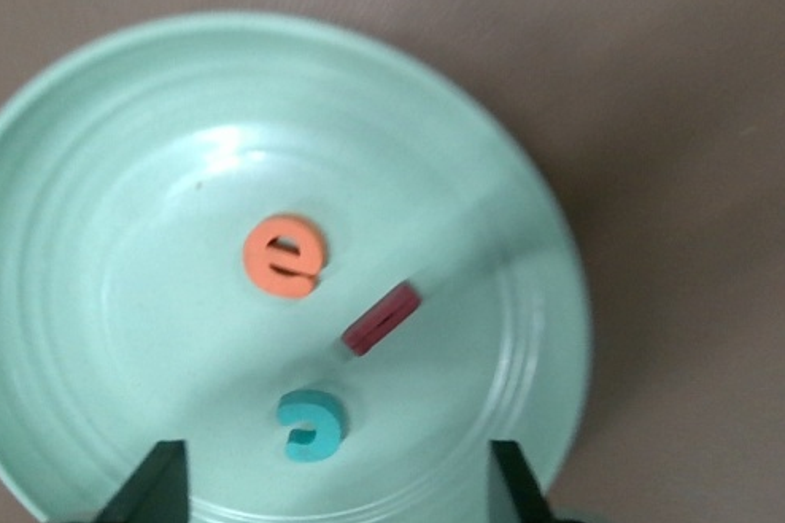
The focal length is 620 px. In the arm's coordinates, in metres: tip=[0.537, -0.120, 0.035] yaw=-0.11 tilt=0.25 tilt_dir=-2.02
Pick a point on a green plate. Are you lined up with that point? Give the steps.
Green plate: pixel (108, 329)
Where the gripper would land: (355, 377)
Error right in the image ≈ -0.083 m
Error up in the image ≈ 0.015 m
Image right, in the arm's axes = (cos(yaw), sin(yaw)) = (cos(-0.11), sin(-0.11)) = (0.994, -0.110)
Image up, in the arm's axes = (-sin(yaw), cos(yaw)) = (0.110, 0.994)
Move = error right * image right + error up * image up = -0.083 * (0.994, -0.110) + 0.015 * (0.110, 0.994) = (-0.081, 0.024) m
New position = tip + move = (0.537, -0.120) + (-0.081, 0.024) = (0.456, -0.096) m
Distance to move = sqrt((-0.081)^2 + 0.024^2) = 0.084 m
Lined up (within 0.02 m)? 0.084 >= 0.02, so no
